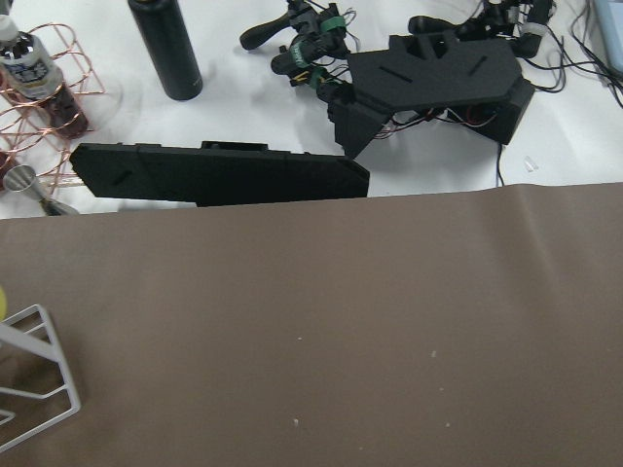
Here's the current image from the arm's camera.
Input: How far into the scene is the point at [67, 77], counting from the camera, in cm?
Output: 79.9 centimetres
Input: the point at [492, 131] further than 31 centimetres from cam
Return a boolean.
Output: true
Input: What's the depth to the point at [577, 208], in cm?
Output: 56.9 centimetres
Input: What distance separates the point at [596, 426] from the camera, in cm?
Output: 45.7 centimetres
Input: The point at [367, 263] — depth, in cm?
Output: 54.0 centimetres
Input: Tell me if the point at [389, 336] is nearer to the camera than 81 centimetres. Return a boolean.
Output: true
